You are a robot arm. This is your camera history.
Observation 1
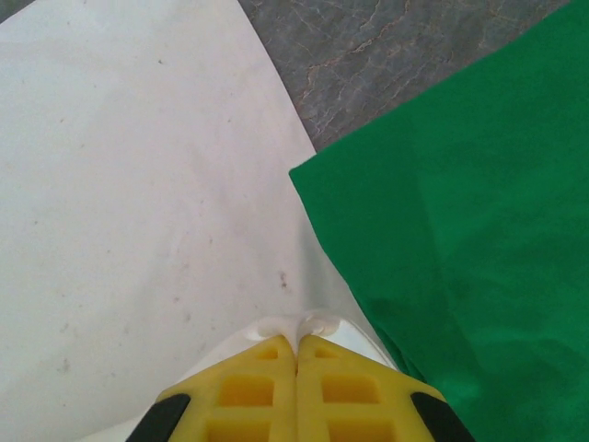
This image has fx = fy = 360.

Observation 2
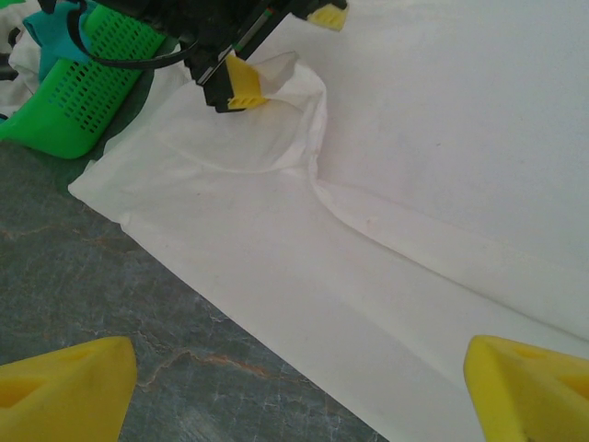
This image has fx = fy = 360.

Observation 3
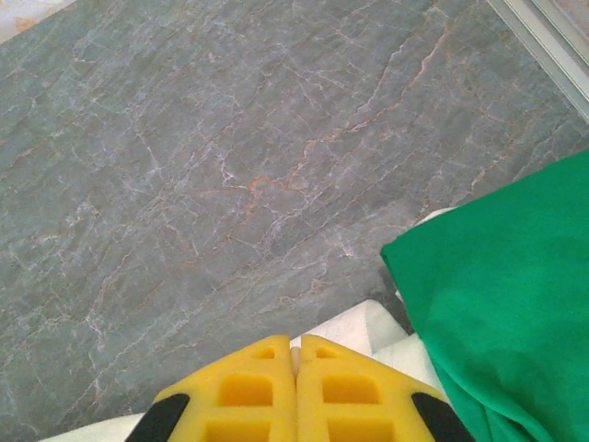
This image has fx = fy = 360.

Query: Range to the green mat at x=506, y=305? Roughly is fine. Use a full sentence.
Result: From the viewpoint of this photo, the green mat at x=506, y=305 is 6 inches away.
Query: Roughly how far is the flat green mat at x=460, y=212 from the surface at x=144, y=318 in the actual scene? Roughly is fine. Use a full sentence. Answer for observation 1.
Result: As the crow flies, the flat green mat at x=460, y=212 to the surface at x=144, y=318 is 8 inches.
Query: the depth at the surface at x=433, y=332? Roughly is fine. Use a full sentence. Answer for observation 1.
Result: The distance from the camera to the surface at x=433, y=332 is 6 inches.
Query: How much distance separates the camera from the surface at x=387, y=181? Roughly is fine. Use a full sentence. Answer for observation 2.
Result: The surface at x=387, y=181 has a depth from the camera of 11 inches.
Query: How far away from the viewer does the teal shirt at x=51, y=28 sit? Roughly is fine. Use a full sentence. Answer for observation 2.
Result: Along the camera's viewing axis, the teal shirt at x=51, y=28 is 14 inches out.
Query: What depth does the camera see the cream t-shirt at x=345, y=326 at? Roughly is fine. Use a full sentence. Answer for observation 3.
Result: The depth of the cream t-shirt at x=345, y=326 is 8 inches.
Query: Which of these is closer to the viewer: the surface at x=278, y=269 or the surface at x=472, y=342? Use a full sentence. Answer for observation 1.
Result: For the surface at x=278, y=269 versus the surface at x=472, y=342, closer to the camera is the surface at x=472, y=342.
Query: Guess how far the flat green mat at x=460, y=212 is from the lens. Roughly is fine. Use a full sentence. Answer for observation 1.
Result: Looking through the camera, the flat green mat at x=460, y=212 is about 6 inches away.
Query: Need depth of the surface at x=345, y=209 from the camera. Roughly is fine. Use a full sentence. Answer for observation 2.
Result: The camera is separated from the surface at x=345, y=209 by 11 inches.
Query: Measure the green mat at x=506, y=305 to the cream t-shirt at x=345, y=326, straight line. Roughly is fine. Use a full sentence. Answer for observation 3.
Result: A string stretched from the green mat at x=506, y=305 to the cream t-shirt at x=345, y=326 would measure 3 inches.
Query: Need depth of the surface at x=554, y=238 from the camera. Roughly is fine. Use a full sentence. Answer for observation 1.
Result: The surface at x=554, y=238 lies at roughly 6 inches from the camera.
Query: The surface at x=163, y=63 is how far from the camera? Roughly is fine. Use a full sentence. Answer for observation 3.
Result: Along the camera's viewing axis, the surface at x=163, y=63 is 12 inches out.
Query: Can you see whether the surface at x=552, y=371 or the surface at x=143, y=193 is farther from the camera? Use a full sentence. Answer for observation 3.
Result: Of the surface at x=552, y=371 and the surface at x=143, y=193, the one sitting further away is the surface at x=143, y=193.
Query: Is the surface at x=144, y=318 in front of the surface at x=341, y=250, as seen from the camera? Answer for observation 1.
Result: no
